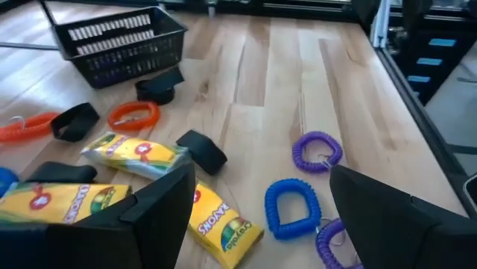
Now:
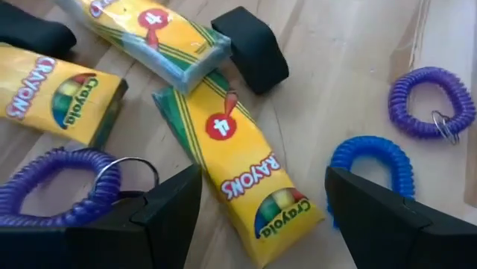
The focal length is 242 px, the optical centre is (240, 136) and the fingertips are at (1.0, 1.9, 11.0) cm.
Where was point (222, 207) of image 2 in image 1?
[203, 246]
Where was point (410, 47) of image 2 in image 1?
[299, 124]
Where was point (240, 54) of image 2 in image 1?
[195, 154]
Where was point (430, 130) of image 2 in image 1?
[319, 166]
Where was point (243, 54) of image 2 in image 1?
[196, 154]
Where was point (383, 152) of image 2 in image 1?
[294, 186]
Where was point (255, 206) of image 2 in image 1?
[219, 233]
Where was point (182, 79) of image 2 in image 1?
[163, 175]
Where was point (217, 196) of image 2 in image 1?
[197, 237]
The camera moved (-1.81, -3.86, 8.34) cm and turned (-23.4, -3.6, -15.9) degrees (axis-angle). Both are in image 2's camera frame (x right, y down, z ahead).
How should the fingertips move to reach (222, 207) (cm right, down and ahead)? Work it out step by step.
In image 1: (203, 246)
Lens distortion: small
With the camera's turn undone = (203, 246) rotated by (23.4, 3.6, 15.9) degrees = (208, 130)
Disparity in y = 130 − 207 = -77 px
Pixels from centre = 130 − 136 = -6 px
Depth = (focal length × move down − pixels from centre × move ahead) ÷ disparity = (242 × (-3.86) − (-6) × 8.34) ÷ (-77) = (-934.12 − (-50.04)) ÷ (-77) = -884.08 ÷ (-77) = 11.5 cm
Right of the camera = (x − centre x) × depth ÷ focal length = (222 − 240) × 11.5 ÷ 242 = -0.9 cm
Down from the camera = (y − centre y) × depth ÷ focal length = (207 − 136) × 11.5 ÷ 242 = 3.4 cm
Offset = (right, down, depth) − fingertips = (-0.9, 3.4, 11.5) − (1.0, 1.9, 11.0) = (-1.9, 1.5, 0.5) cm
Between the fingers? maybe
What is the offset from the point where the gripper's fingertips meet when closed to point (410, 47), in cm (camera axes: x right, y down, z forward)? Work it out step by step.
In image 1: (299, 124)
Lens distortion: small
With the camera's turn undone = (299, 124) rotated by (23.4, 3.6, 15.9) degrees = (338, 39)
Disparity in x = 338 − 410 = -72 px
Pixels from centre = 338 − 240 = 98 px
Depth = (focal length × move right − pixels from centre × move ahead) ÷ disparity = (242 × (-1.81) − 98 × 8.34) ÷ (-72) = (-438.02 − 817.32) ÷ (-72) = -1255.34 ÷ (-72) = 17.4 cm
Right of the camera ≈ 12.4 cm
Down from the camera ≈ -6.5 cm
Offset = (right, down, depth) − fingertips = (12.4, -6.5, 17.4) − (1.0, 1.9, 11.0) = (11.4, -8.4, 6.4) cm
Between the fingers? no
